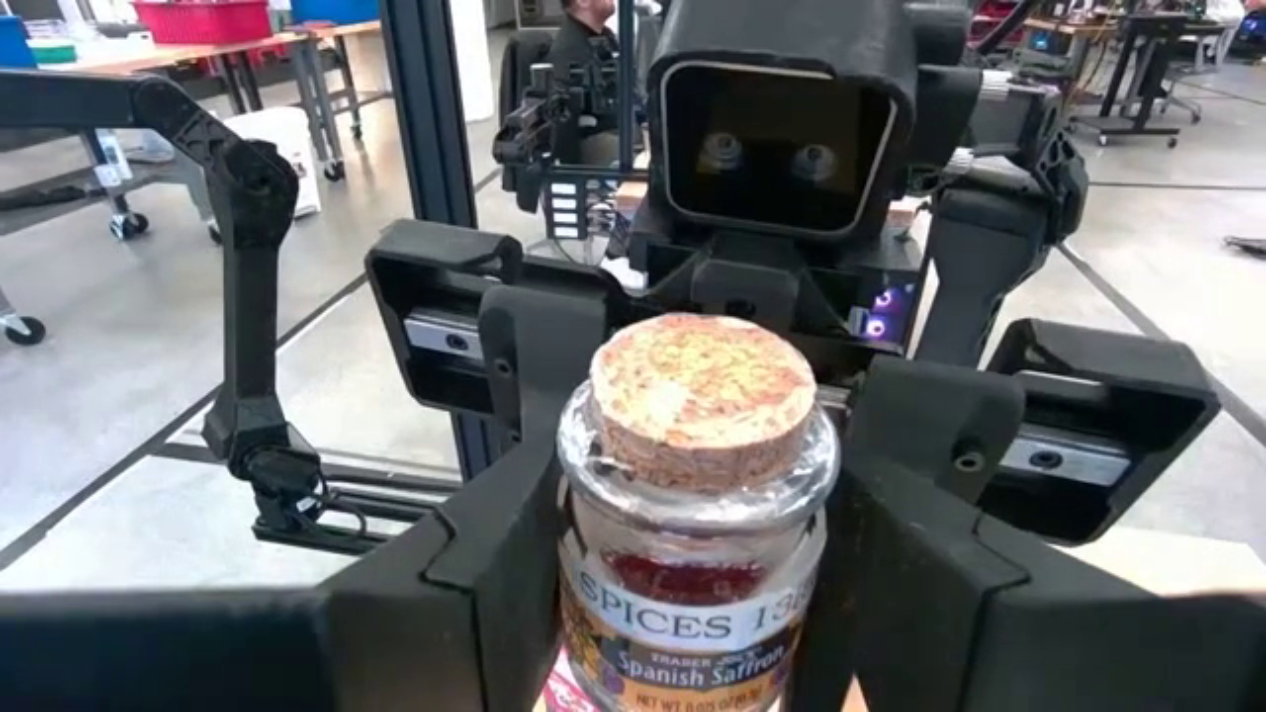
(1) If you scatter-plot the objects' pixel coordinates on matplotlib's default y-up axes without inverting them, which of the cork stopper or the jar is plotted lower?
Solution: the cork stopper
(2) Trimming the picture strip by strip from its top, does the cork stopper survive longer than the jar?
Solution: no
